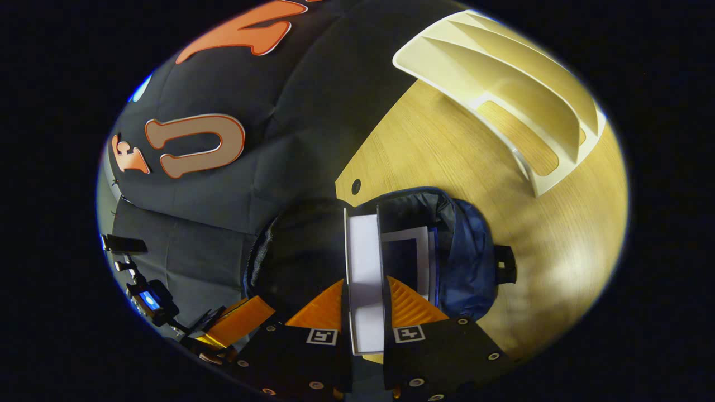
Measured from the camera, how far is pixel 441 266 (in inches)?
8.92

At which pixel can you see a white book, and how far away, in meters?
(363,262), 0.147 meters

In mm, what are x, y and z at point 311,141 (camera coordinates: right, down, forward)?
(-139, -217, 496)

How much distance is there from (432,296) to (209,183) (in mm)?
725

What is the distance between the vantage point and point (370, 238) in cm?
15.6

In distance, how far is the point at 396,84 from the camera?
14.82 inches

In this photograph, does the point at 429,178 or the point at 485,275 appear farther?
the point at 429,178

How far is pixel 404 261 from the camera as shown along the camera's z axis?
0.890 feet

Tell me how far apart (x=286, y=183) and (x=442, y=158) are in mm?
524

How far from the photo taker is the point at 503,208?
0.19 m

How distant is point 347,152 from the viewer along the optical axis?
59.3 centimetres

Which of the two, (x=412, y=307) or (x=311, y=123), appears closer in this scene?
(x=412, y=307)

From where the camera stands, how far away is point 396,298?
0.10 metres

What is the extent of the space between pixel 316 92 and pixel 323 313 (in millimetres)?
469

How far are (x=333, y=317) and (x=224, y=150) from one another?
1.821 ft

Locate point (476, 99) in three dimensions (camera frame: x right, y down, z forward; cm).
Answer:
(20.6, -21.0, 20.9)

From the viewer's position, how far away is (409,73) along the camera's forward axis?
0.16 m

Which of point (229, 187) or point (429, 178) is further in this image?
point (229, 187)

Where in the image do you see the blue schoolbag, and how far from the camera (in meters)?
(463, 251), 0.204 meters
